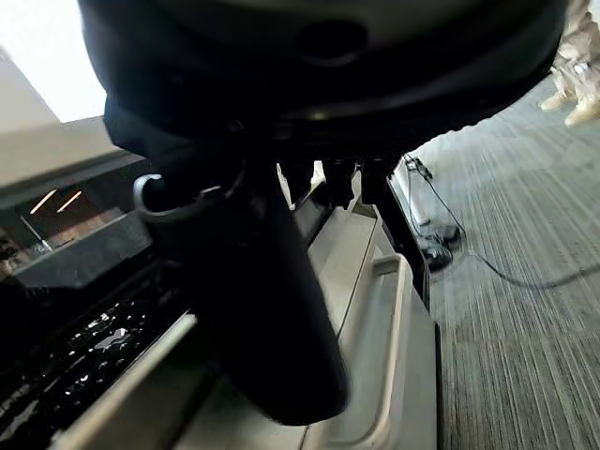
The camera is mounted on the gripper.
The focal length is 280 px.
the spot at pixel (x=550, y=382) camera depth (centimeters): 54.0
point-to-point distance the spot at pixel (x=547, y=201)–the spot at pixel (x=526, y=371) (centimeters): 71.4
the spot at pixel (x=547, y=201) distance to camera (centimeters): 100.2
camera-to-spot at pixel (x=327, y=309) distance (centimeters): 7.7
estimated 3D distance, the spot at pixel (x=327, y=309) to the spot at pixel (x=483, y=419) (centimeters): 68.4
estimated depth of the spot at pixel (x=483, y=419) (centimeters): 55.3
range to the spot at pixel (x=347, y=375) (centimeters): 7.7
